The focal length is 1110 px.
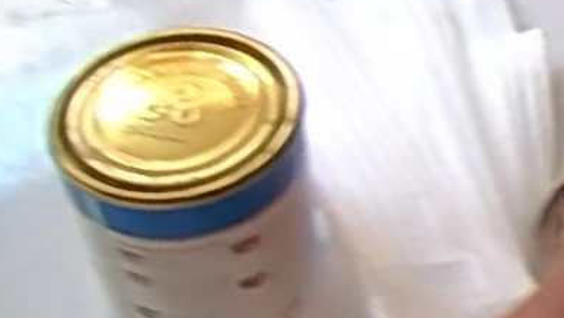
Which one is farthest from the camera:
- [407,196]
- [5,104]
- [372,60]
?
[5,104]

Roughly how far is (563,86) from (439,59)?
74 mm

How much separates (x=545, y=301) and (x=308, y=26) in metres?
0.346

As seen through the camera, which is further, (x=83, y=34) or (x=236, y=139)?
(x=83, y=34)

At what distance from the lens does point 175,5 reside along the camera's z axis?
78.2 centimetres

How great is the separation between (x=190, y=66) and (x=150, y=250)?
86 millimetres

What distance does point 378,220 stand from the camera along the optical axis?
504 mm

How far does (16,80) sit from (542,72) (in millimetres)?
328

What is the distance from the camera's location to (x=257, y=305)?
0.501 m

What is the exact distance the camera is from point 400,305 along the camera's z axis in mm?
448

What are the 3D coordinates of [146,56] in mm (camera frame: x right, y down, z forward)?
(-60, -45, 502)

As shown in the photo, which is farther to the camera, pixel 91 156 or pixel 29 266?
pixel 29 266

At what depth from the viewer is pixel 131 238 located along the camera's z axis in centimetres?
46.6

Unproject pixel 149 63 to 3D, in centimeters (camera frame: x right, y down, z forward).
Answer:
(-5.8, -4.2, 49.9)

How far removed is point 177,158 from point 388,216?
0.350 ft

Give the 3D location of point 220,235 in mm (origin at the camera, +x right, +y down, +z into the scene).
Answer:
(-25, 32, 463)

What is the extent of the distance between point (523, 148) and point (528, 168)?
0.014 metres

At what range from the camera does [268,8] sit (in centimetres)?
68.5

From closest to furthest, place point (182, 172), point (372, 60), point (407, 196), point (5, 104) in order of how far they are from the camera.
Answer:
point (182, 172)
point (407, 196)
point (372, 60)
point (5, 104)

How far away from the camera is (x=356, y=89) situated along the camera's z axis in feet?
1.978

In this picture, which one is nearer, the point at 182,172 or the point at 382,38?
the point at 182,172

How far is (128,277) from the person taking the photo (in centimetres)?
49.0

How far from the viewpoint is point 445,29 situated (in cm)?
65.4
